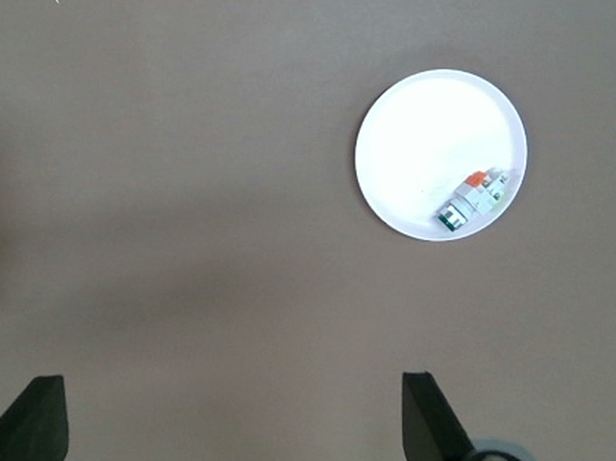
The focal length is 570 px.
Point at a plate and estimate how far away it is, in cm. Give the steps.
Pixel: (442, 124)
Endpoints: (355, 155), (526, 155)
Size in the image = 526 − 355 = 171 px
Physical size ≈ 18.4 cm
Distance = focal length × physical size / size in the image = 570 × 18.4 / 171 = 61.3 cm
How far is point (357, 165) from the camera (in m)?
0.61
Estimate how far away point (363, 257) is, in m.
0.64
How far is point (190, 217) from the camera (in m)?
0.64
